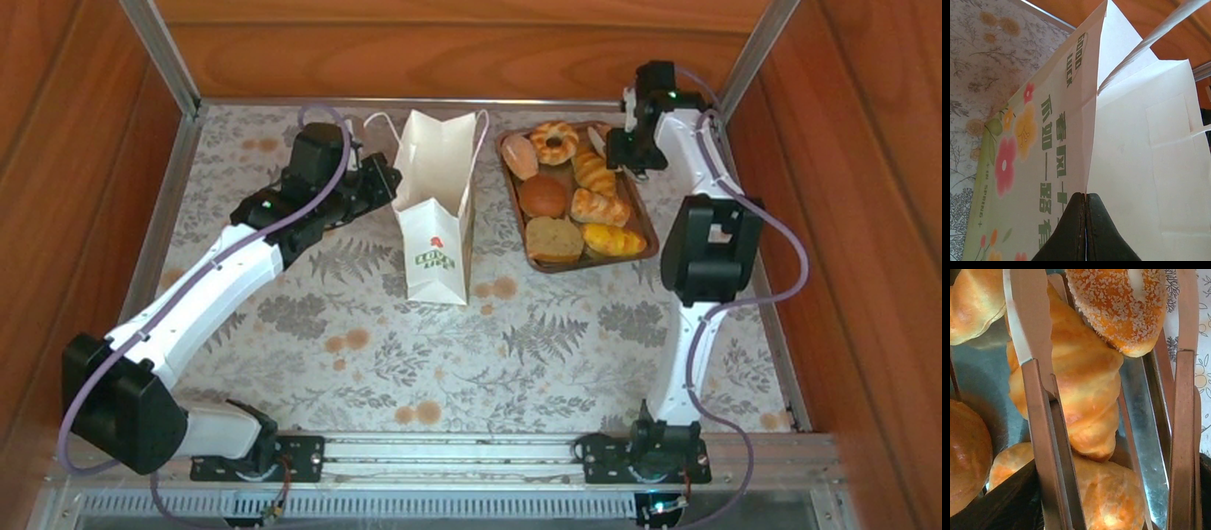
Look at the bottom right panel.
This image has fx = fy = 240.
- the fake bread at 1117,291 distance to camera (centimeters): 13.8
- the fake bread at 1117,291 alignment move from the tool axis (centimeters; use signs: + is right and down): [-0.1, -6.0]
